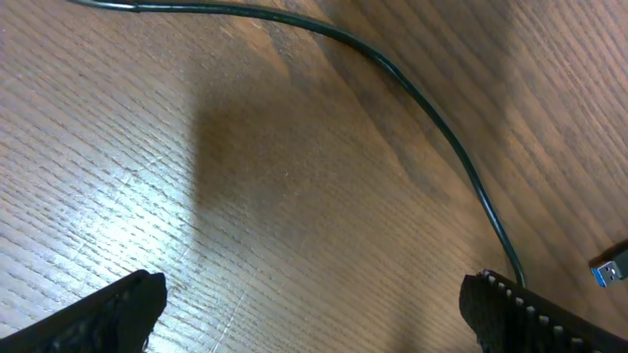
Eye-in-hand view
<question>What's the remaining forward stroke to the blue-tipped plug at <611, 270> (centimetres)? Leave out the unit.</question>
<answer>8.7</answer>
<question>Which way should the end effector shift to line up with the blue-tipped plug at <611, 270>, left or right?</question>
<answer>right</answer>
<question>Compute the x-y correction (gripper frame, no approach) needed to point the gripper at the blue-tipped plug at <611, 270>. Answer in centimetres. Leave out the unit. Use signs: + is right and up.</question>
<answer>19.1, -7.2</answer>
